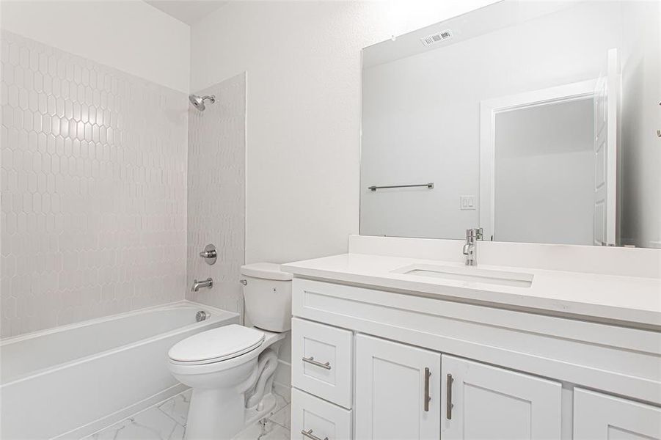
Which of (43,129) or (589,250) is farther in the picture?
(43,129)

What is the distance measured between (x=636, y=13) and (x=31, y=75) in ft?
9.02

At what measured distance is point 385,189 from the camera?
1.58m

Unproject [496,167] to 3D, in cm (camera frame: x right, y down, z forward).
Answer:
(67, -21, 131)

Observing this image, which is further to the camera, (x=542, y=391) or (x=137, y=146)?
(x=137, y=146)

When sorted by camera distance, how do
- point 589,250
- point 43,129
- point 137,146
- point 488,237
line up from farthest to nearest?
point 137,146, point 43,129, point 488,237, point 589,250

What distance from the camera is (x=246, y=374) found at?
1.53 m

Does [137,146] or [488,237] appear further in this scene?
[137,146]

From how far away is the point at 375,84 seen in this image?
5.29 feet

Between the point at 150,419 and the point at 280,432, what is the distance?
677 millimetres

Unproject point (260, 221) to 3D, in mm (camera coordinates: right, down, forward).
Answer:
(-455, 7, 2109)

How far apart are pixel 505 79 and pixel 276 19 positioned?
1418mm

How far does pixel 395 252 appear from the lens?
151 cm

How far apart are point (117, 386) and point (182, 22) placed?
252 centimetres

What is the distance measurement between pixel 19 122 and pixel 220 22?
140 centimetres

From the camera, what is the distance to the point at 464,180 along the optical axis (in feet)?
4.54

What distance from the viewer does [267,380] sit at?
189 cm

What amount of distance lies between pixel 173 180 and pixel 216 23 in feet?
3.93

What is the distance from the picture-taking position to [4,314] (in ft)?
5.59

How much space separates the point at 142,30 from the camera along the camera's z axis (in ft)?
7.48

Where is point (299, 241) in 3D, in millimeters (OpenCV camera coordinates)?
(-180, 126, 1904)

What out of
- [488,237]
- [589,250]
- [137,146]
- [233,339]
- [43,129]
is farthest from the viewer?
[137,146]

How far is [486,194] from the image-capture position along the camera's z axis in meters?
1.33
